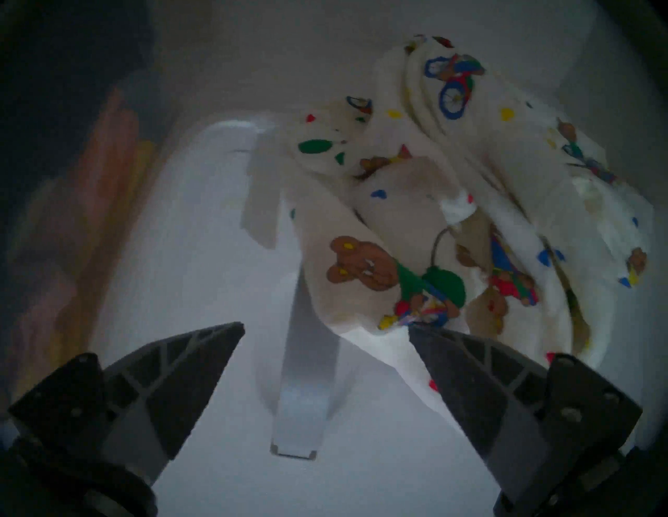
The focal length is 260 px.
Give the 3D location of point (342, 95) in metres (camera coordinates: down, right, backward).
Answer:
(-0.182, 0.014, -0.275)

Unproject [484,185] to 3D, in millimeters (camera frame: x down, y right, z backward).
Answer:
(-41, 90, -140)

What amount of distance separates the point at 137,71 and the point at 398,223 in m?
0.246

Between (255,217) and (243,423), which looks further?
(255,217)

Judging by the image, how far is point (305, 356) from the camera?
0.396 feet

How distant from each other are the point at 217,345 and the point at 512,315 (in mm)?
143

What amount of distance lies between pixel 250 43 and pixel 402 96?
1.007 feet

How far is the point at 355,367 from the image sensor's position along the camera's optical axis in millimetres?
155

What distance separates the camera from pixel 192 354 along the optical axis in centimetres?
7.4

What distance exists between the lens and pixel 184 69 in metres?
0.293

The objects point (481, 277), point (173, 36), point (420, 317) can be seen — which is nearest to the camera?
point (420, 317)

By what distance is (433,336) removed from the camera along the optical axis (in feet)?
0.293

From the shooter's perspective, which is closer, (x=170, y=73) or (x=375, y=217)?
(x=375, y=217)

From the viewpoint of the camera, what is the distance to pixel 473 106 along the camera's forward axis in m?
0.136

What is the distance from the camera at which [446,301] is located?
0.369 ft

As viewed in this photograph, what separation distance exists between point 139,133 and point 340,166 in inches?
7.31

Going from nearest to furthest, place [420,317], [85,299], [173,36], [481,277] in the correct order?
[420,317] → [481,277] → [85,299] → [173,36]

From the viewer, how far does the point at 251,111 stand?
0.792 feet

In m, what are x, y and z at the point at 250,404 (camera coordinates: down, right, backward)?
(0.090, -0.048, -0.143)

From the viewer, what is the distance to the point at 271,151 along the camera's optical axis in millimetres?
224

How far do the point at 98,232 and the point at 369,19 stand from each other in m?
0.399

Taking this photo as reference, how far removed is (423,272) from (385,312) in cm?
3.5

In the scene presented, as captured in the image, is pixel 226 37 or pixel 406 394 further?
pixel 226 37
